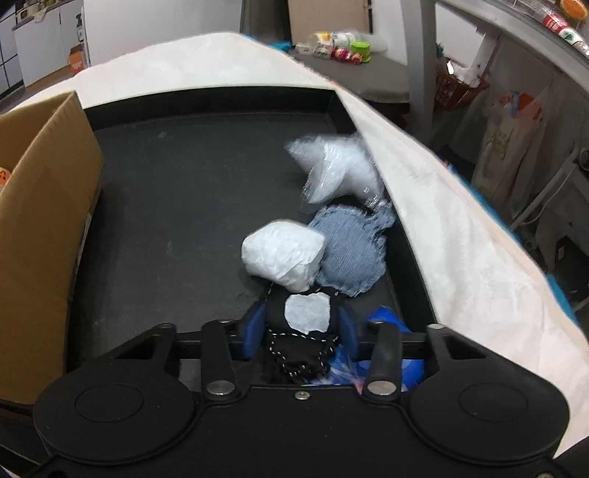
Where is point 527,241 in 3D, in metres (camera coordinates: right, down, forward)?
(0.536, -0.004, 0.491)

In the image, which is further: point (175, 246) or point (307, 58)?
point (307, 58)

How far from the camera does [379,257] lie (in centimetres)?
17.9

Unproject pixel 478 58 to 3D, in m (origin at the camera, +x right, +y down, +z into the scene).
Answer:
(0.449, -0.471, 0.472)

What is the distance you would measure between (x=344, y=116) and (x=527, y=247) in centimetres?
56.4

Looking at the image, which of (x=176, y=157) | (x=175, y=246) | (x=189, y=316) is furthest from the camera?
(x=176, y=157)

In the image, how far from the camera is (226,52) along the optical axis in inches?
16.18

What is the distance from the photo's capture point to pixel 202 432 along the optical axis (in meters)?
0.041

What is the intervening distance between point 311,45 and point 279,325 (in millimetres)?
712

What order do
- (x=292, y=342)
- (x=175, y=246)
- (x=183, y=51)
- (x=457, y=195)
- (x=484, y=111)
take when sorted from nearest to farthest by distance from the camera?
(x=292, y=342)
(x=175, y=246)
(x=457, y=195)
(x=183, y=51)
(x=484, y=111)

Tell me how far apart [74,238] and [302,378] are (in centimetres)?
16.2

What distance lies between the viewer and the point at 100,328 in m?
0.133

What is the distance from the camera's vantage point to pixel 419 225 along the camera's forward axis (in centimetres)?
22.1

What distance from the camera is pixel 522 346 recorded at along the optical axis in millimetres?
164

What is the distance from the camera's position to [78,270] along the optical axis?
15.1 centimetres

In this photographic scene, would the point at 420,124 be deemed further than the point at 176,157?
Yes

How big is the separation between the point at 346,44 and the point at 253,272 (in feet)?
2.371

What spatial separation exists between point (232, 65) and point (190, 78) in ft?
0.255

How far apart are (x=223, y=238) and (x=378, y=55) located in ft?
2.707

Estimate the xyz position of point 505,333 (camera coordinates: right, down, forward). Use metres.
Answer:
(0.166, 0.074, 0.169)

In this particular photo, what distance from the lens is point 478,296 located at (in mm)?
186

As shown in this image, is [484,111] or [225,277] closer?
[225,277]

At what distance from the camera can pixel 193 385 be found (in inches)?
4.71
